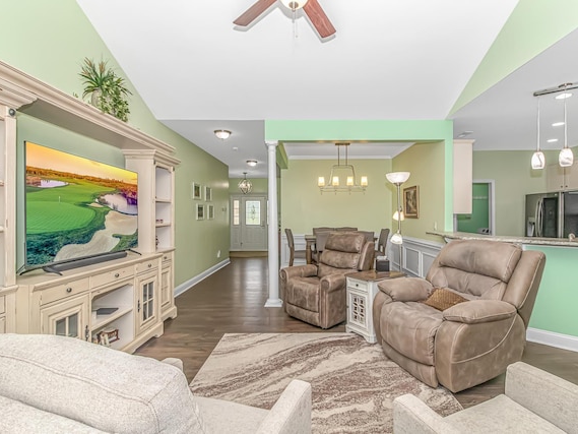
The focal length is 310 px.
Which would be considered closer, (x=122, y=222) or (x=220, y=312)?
(x=122, y=222)

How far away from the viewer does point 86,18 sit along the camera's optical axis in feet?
10.1

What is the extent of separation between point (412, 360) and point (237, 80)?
3.43 metres

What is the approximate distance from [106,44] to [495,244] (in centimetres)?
430

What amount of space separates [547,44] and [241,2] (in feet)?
8.57

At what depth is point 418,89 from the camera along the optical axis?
374 cm

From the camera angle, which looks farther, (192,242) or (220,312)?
(192,242)

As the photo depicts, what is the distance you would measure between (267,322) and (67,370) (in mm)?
3186

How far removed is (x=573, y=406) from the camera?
3.62 ft

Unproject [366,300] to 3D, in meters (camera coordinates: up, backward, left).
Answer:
(-0.86, -3.14, -0.80)

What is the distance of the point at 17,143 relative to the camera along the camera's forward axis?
234cm

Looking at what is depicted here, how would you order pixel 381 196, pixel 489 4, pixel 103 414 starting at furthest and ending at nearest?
pixel 381 196 > pixel 489 4 > pixel 103 414

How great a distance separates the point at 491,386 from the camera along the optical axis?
87.6 inches

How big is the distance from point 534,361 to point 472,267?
38.2 inches

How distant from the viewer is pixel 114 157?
11.4ft

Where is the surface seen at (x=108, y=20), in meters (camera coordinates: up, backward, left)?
(1.94, -3.12, 1.78)

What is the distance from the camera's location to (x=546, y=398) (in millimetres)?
1192

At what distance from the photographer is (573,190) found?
5.11m

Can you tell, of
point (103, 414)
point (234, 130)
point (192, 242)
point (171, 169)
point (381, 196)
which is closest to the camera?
point (103, 414)

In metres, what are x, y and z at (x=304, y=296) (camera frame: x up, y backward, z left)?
(-0.94, -3.65, -0.19)

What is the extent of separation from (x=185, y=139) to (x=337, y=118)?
2697 mm

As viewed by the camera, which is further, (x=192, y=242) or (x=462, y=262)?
(x=192, y=242)

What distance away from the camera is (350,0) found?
2842 mm
